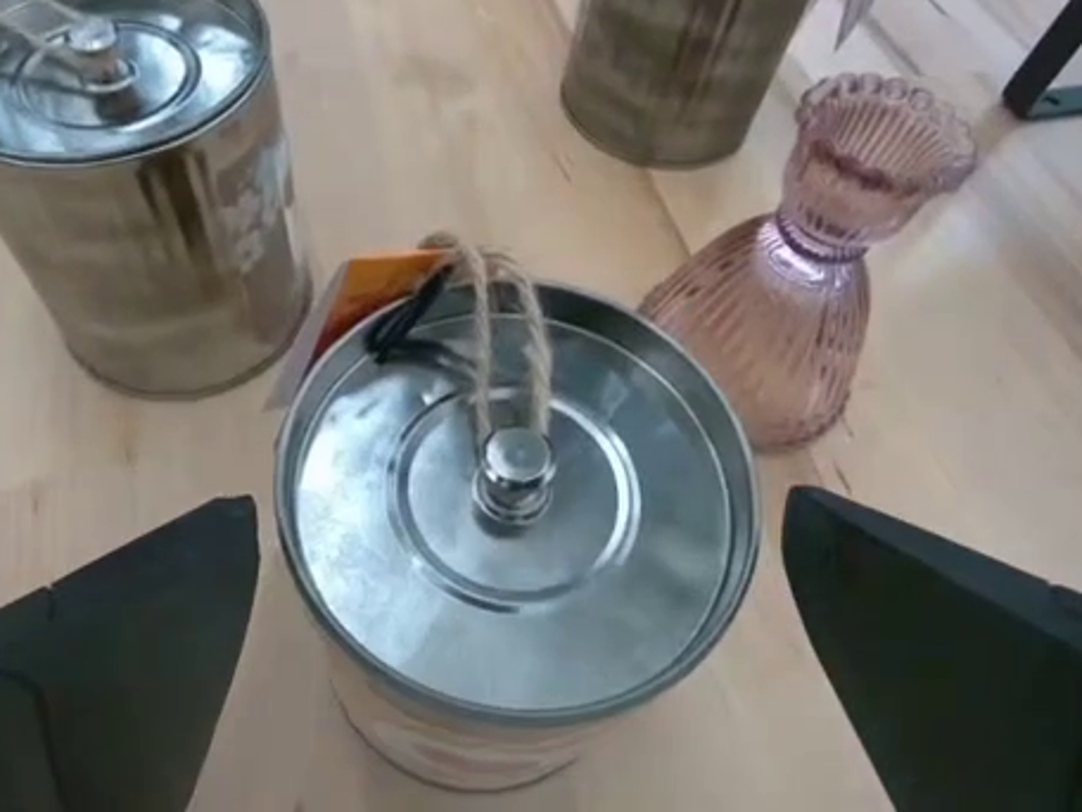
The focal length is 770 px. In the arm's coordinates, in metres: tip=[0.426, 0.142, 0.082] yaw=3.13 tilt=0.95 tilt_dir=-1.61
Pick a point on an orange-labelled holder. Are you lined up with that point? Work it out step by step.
Orange-labelled holder: pixel (511, 554)
Where the gripper would land if lowered straight down: (523, 547)
Gap right in the picture: about -0.001 m
Gap up in the picture: about -0.002 m
Picture right, in the arm's axes = (cos(yaw), sin(yaw)) = (cos(3.13), sin(3.13)) = (-1.000, 0.012)
Picture up, in the arm's axes = (-sin(yaw), cos(yaw)) = (-0.012, -1.000)
Move = gap right * picture right + gap up * picture up = -0.001 * (-1.000, 0.012) + (-0.002) * (-0.012, -1.000) = (0.001, 0.002) m
New position = tip + move = (0.426, 0.142) + (0.001, 0.002) = (0.427, 0.144) m
Length of the move = sqrt(0.001^2 + 0.002^2) = 0.002 m
Lined up (within 0.02 m)? 0.002 < 0.02, so yes
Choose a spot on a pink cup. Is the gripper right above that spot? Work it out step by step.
Pink cup: pixel (819, 267)
Where the gripper would land if lowered straight down: (523, 547)
Gap right in the picture: about 0.084 m
Gap up in the picture: about 0.089 m
Picture right, in the arm's axes = (cos(yaw), sin(yaw)) = (cos(3.13), sin(3.13)) = (-1.000, 0.012)
Picture up, in the arm's axes = (-sin(yaw), cos(yaw)) = (-0.012, -1.000)
Move = gap right * picture right + gap up * picture up = 0.084 * (-1.000, 0.012) + 0.089 * (-0.012, -1.000) = (-0.085, -0.088) m
New position = tip + move = (0.426, 0.142) + (-0.085, -0.088) = (0.341, 0.054) m
Length of the move = sqrt((-0.085)^2 + (-0.088)^2) = 0.122 m
Lined up (within 0.02 m)? 0.122 >= 0.02, so no
